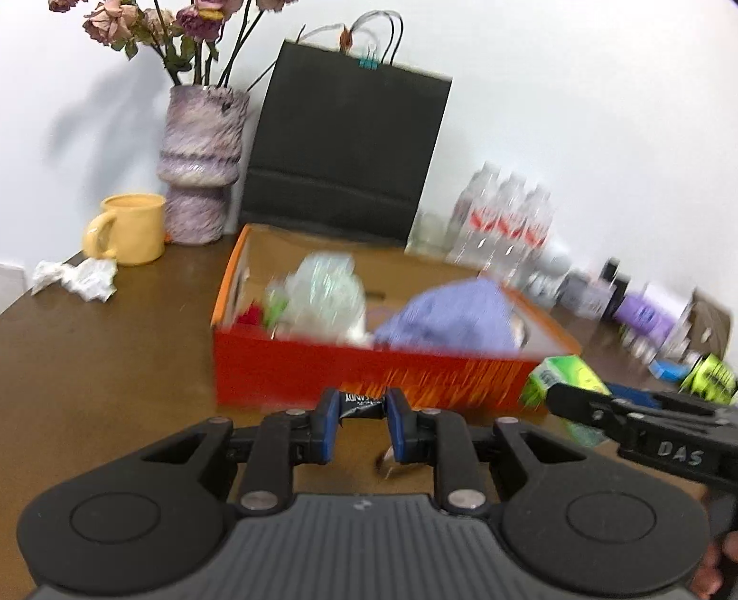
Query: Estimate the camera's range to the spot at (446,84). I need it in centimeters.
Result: 43.6
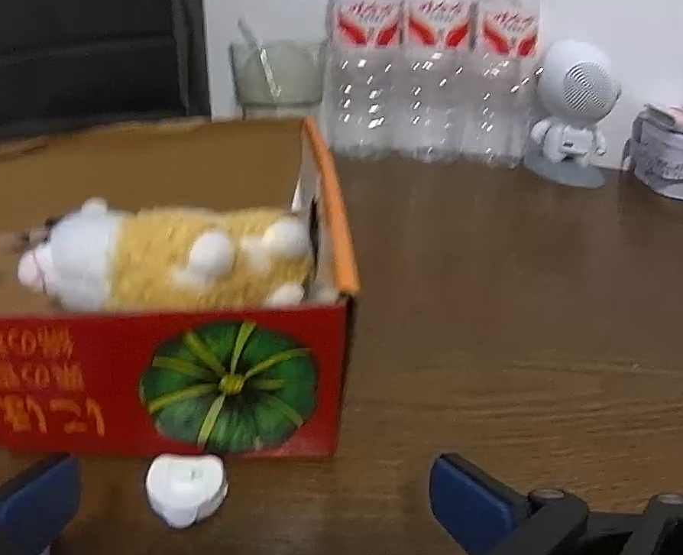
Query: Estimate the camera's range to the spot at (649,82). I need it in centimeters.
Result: 53.1
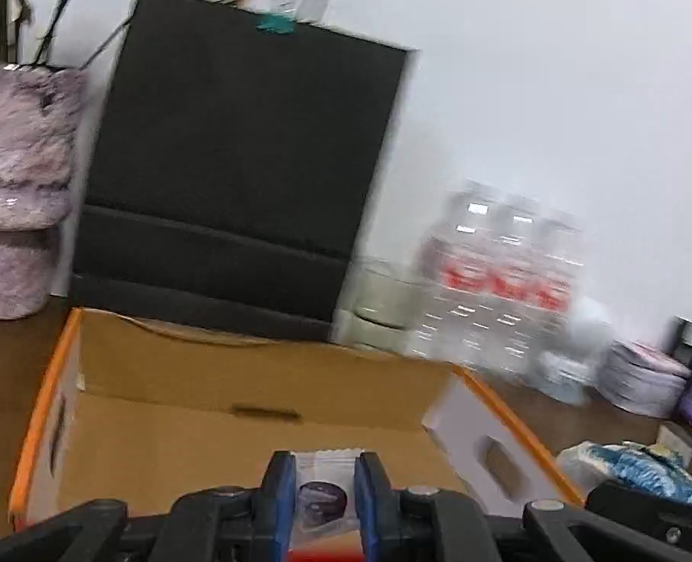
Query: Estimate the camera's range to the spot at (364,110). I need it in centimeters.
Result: 49.0
